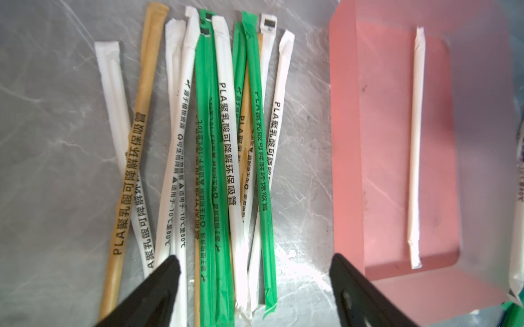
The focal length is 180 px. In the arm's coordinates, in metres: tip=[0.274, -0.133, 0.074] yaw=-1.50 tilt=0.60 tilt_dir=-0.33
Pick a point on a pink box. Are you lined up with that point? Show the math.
Pink box: pixel (468, 172)
Where the gripper would land if it went straight down: (241, 235)
Gap right in the image ≈ 0.272 m
Gap up in the image ≈ 0.047 m
Image right, in the arm's axes = (cos(yaw), sin(yaw)) = (cos(-1.50), sin(-1.50)) = (0.071, -0.997)
Image up, in the arm's axes = (-sin(yaw), cos(yaw)) = (0.997, 0.071)
Move = gap right · image right + gap up · image up = 0.272 · (0.071, -0.997) + 0.047 · (0.997, 0.071) = (0.066, -0.268) m
Goal = tip + move = (0.274, -0.133) + (0.066, -0.268) = (0.340, -0.401) m
Distance to move = √(0.066² + (-0.268)²) = 0.276 m
Lined up (within 0.02 m)? 0.276 ≥ 0.02, so no
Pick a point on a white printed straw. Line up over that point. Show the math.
White printed straw: pixel (106, 49)
Where the gripper would land if it went straight down: (241, 235)
Gap right in the image ≈ -0.100 m
Gap up in the image ≈ 0.129 m
Image right, in the arm's axes = (cos(yaw), sin(yaw)) = (cos(-1.50), sin(-1.50)) = (0.071, -0.997)
Image up, in the arm's axes = (-sin(yaw), cos(yaw)) = (0.997, 0.071)
Move = gap right · image right + gap up · image up = -0.100 · (0.071, -0.997) + 0.129 · (0.997, 0.071) = (0.122, 0.109) m
Goal = tip + move = (0.274, -0.133) + (0.122, 0.109) = (0.396, -0.024) m
Distance to move = √(0.122² + 0.109²) = 0.164 m
Lined up to begin with (within 0.02 m)? 0.164 ≥ 0.02, so no
